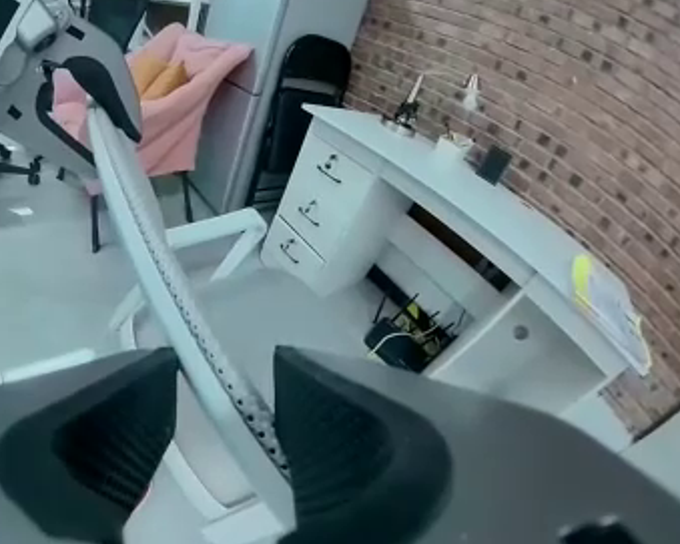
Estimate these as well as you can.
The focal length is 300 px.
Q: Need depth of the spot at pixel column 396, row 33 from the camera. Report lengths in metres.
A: Approximately 1.204 metres.
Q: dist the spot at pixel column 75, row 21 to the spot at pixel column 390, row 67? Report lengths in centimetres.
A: Approximately 148.6 centimetres.
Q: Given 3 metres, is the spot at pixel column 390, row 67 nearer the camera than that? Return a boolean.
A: True
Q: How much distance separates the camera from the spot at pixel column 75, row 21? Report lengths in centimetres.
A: Approximately 10.1 centimetres.
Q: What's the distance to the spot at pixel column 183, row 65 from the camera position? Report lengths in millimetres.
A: Approximately 907 millimetres.
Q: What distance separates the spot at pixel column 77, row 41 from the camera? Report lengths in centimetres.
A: Approximately 10.9 centimetres.
